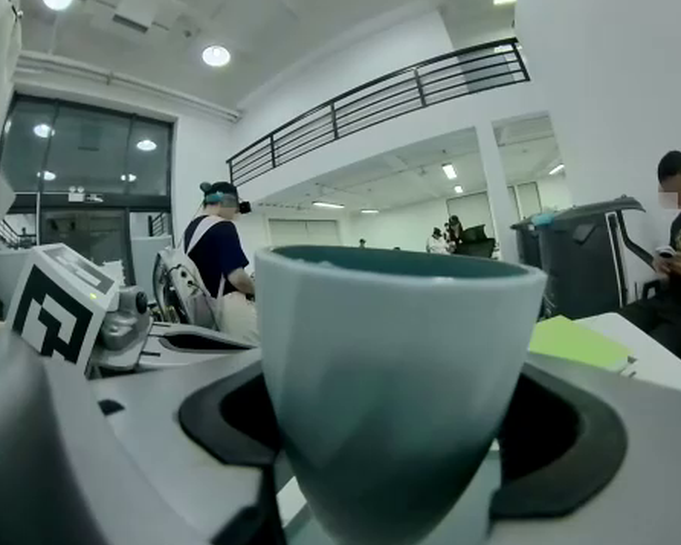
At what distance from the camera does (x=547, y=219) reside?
959 millimetres

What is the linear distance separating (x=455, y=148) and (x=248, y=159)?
438.0 centimetres

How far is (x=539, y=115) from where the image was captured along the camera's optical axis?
5.637 feet

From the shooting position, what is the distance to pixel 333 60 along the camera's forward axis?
330.9 centimetres

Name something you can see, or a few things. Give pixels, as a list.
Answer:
- cup (399, 386)

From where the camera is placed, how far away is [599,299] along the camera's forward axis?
2.608 ft

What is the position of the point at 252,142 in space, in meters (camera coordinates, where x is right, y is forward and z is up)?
(-2.086, 4.713, 2.831)

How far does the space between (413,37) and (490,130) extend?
2.21m

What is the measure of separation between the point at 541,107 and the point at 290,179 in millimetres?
4026

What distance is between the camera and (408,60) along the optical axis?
2573 millimetres

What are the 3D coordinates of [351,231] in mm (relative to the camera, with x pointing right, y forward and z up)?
(318, 6690, 1199)

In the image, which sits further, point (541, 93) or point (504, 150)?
point (504, 150)

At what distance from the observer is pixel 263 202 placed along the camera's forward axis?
15.958ft

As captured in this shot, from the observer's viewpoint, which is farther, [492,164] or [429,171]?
[429,171]

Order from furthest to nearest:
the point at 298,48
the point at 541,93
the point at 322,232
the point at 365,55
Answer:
1. the point at 322,232
2. the point at 298,48
3. the point at 365,55
4. the point at 541,93

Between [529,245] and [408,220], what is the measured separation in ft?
16.03

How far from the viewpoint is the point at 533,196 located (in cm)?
495.4

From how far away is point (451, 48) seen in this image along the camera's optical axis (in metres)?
2.18
